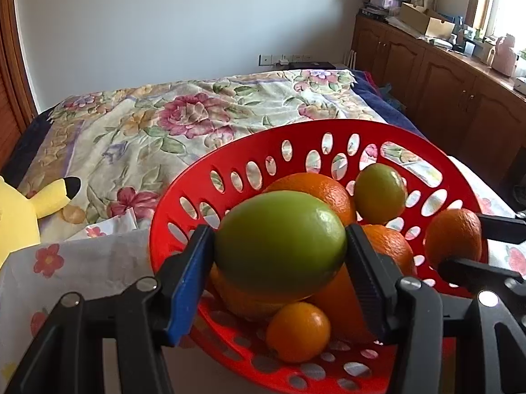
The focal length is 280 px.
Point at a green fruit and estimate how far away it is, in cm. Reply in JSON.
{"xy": [282, 242], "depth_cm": 9.7}
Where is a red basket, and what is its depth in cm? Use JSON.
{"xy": [207, 190], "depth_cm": 21.2}
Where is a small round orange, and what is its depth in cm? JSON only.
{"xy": [455, 230], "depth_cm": 13.9}
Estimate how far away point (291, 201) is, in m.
0.109
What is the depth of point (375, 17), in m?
1.752
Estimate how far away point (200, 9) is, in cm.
156.0
